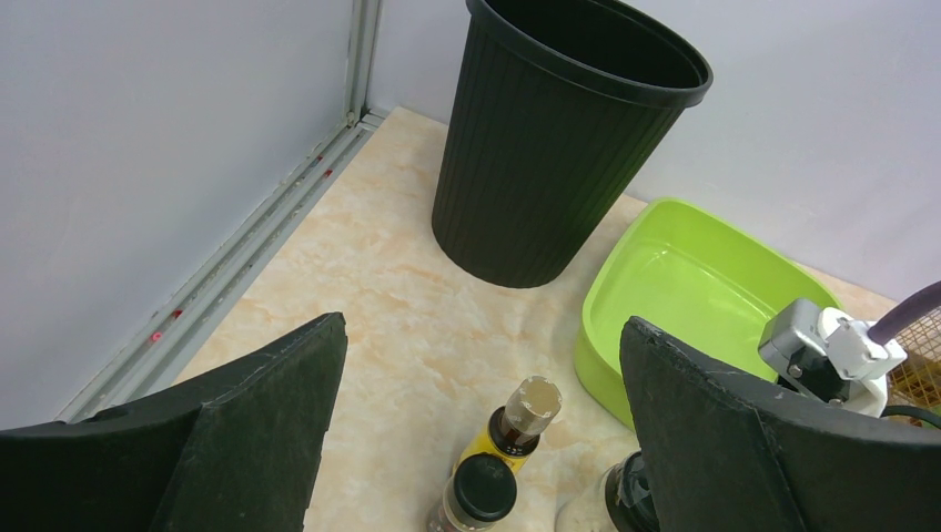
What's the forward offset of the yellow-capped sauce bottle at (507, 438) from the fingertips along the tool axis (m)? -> Roughly 0.032 meters ahead of the tips.
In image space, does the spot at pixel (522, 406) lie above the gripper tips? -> No.
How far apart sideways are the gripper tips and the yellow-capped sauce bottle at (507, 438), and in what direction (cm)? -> 1.9 centimeters to the right or so.
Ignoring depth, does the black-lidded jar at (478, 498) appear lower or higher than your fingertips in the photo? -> The black-lidded jar at (478, 498) is lower in the photo.
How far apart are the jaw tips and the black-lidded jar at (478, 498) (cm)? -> Something like 18.1 centimeters.
